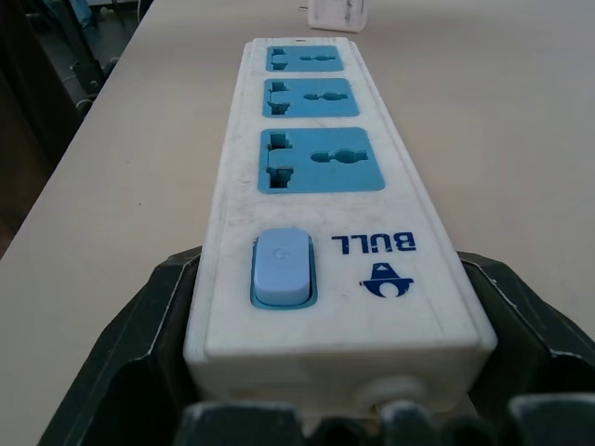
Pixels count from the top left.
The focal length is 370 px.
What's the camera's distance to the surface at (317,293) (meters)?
Approximately 0.068 m.

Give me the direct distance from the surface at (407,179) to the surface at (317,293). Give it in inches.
It comes to 1.7 in.

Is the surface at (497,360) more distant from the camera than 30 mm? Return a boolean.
true

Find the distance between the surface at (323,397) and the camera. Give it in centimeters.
6.9 cm or so.

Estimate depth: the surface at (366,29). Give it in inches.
Estimated at 11.0 in.

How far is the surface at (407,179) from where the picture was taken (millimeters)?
Its depth is about 94 mm.

